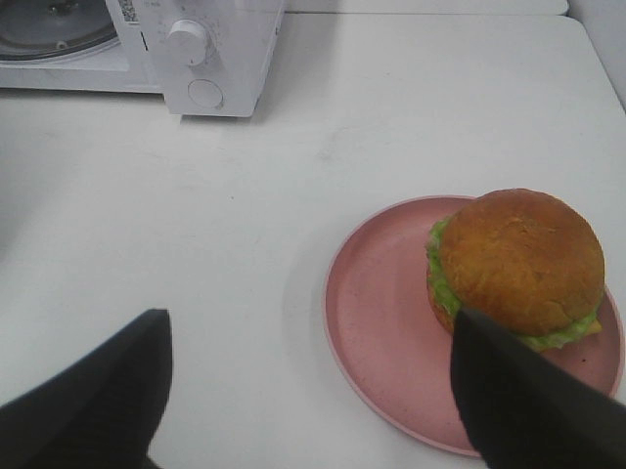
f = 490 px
- Please tell me the depth of the spot at pixel (303, 195) as seen from the camera.
Options: 1380mm | 2370mm | 804mm | 468mm
- 468mm
- Please tell me the depth of the spot at pixel (380, 162) as seen from the camera.
Options: 1040mm | 492mm
- 492mm
- Please tell me the depth of the spot at pixel (435, 123) as seen from the camera.
Options: 528mm | 924mm
- 528mm
- Please tell me the depth of the spot at pixel (568, 20) as seen from the camera.
Options: 649mm | 1266mm
- 649mm
